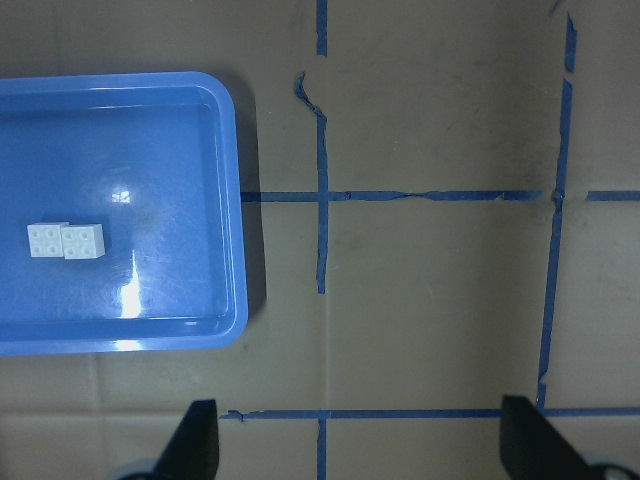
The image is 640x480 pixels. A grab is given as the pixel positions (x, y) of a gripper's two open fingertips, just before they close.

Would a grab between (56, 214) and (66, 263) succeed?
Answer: Yes

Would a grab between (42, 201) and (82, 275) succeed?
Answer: Yes

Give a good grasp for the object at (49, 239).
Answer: [[67, 211], [73, 264]]

